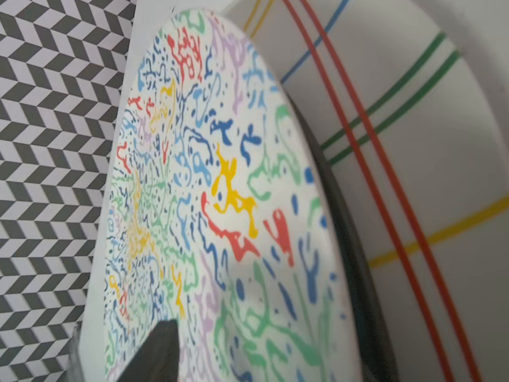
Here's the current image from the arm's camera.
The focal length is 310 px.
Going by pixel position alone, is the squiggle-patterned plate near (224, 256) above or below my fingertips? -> above
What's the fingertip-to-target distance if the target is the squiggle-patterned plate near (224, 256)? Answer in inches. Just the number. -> 0.9
